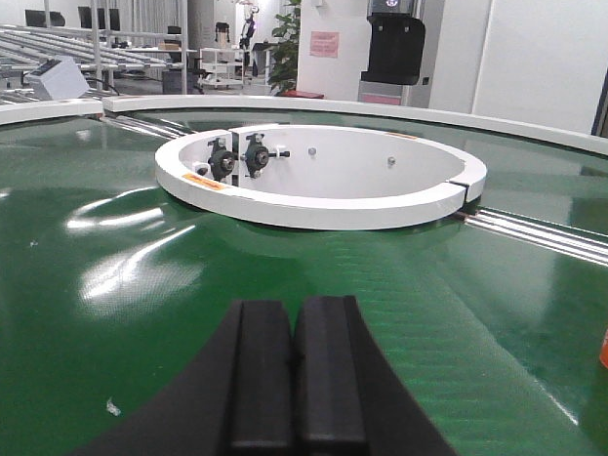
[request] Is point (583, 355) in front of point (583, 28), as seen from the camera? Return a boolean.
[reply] true
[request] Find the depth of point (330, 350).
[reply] approximately 9.7 cm
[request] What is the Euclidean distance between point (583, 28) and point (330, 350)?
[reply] approximately 354.4 cm
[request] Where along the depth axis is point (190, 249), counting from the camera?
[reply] approximately 56.6 cm
